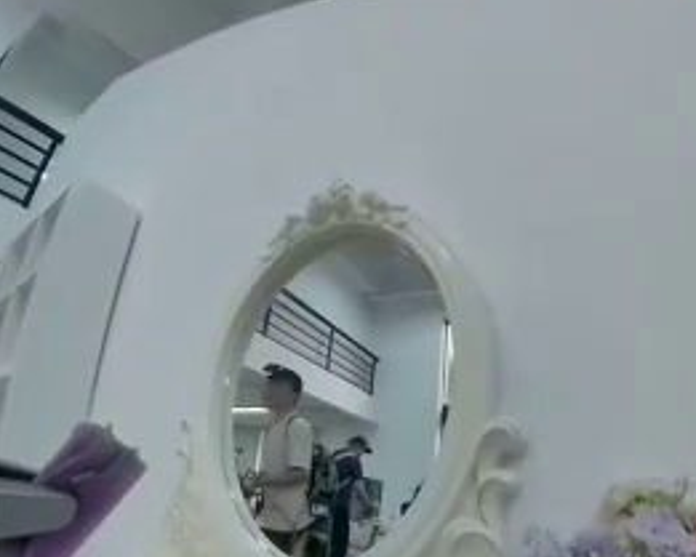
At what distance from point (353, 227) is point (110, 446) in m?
0.582

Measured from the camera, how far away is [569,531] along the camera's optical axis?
1.221 ft

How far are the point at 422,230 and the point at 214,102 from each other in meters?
1.156

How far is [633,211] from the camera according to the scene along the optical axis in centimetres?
53.8

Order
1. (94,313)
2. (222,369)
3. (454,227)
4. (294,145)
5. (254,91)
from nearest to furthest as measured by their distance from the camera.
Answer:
(454,227) < (222,369) < (294,145) < (94,313) < (254,91)

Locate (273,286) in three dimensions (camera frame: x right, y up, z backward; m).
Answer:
(-0.149, -0.013, -0.816)

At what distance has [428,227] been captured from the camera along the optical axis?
0.651m

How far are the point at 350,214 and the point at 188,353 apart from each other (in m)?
0.479

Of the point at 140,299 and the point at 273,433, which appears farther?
the point at 140,299

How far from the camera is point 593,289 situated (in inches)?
20.18

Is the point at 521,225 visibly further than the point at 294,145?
No

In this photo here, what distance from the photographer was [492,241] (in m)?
0.624

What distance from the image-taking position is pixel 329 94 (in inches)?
41.90

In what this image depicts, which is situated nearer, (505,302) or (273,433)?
(505,302)

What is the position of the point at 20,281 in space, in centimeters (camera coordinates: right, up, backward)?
(-110.7, 6.4, -118.3)

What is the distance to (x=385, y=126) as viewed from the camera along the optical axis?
0.884 meters

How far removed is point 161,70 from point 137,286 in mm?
1653

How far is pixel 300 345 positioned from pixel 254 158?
1.916 ft

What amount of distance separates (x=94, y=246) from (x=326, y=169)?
0.812 metres

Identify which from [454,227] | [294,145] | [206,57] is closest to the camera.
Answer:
[454,227]

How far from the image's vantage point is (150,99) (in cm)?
200.5

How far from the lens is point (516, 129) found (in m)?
0.711

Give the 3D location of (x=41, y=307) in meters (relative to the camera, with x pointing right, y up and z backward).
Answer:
(-0.873, -0.030, -1.006)
